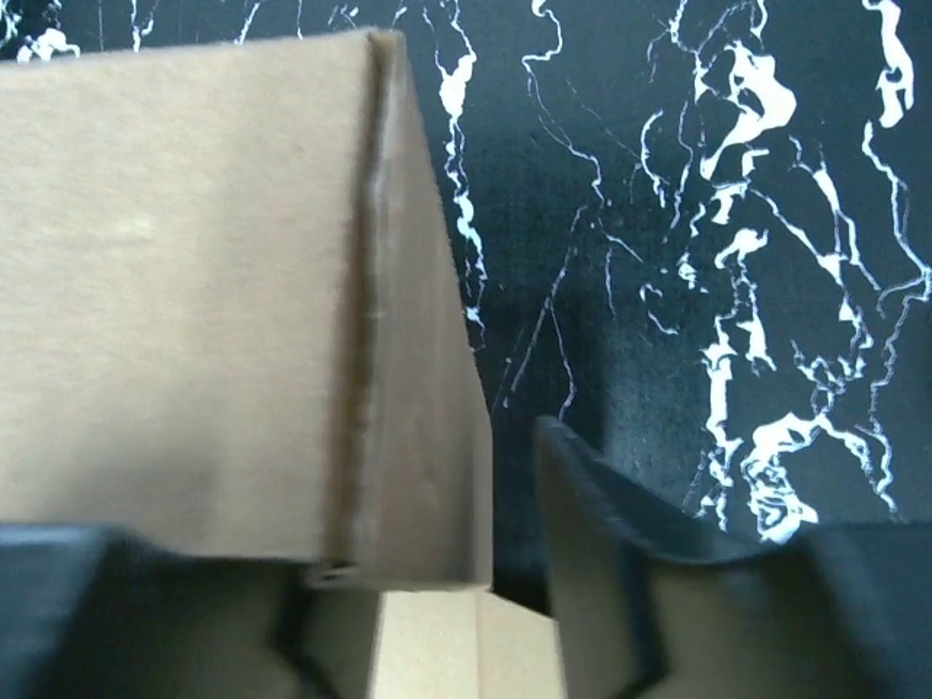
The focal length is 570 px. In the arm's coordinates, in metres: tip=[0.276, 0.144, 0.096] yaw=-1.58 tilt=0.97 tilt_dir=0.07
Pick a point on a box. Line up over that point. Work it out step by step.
Box: at (238, 370)
Going straight down, the gripper lands at: (465, 430)
Offset right in the picture: about -0.011 m
Offset up in the picture: about 0.009 m
Picture right, in the arm's axes = (cos(yaw), sin(yaw)) = (cos(-1.58), sin(-1.58)) = (-0.009, -1.000)
Picture up, in the arm's axes = (-sin(yaw), cos(yaw)) = (1.000, -0.009)
Move = offset right * picture right + offset up * picture up = -0.011 * (-0.009, -1.000) + 0.009 * (1.000, -0.009) = (0.009, 0.011) m
Target = tip + move = (0.276, 0.144) + (0.009, 0.011) = (0.285, 0.155) m
Distance to move = sqrt(0.009^2 + 0.011^2) = 0.014 m
Lined up before moving (within 0.02 m)? 0.014 < 0.02, so yes
